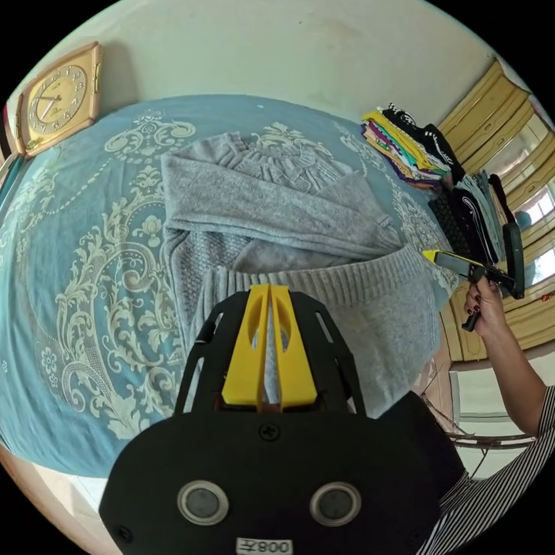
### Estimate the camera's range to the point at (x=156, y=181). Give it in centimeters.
around 24.1 centimeters

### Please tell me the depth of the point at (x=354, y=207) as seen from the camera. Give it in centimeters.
around 32.4 centimeters

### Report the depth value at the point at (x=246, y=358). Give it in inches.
around 2.8 inches

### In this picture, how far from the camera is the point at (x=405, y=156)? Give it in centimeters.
around 50.8 centimeters

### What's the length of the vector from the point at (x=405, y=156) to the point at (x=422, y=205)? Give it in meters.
around 0.196 meters

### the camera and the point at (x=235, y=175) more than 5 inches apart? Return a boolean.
true

